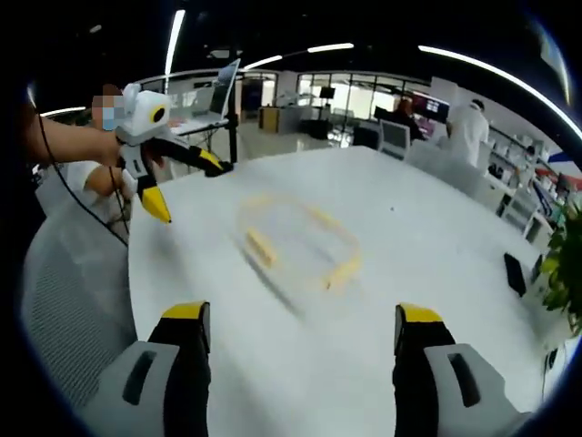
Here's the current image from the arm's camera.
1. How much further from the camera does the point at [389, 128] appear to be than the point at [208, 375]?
The extra depth of the point at [389, 128] over the point at [208, 375] is 198.1 cm.
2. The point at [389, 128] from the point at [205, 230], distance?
The point at [205, 230] lies at a distance from the point at [389, 128] of about 246.8 cm.
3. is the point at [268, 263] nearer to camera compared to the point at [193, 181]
Yes
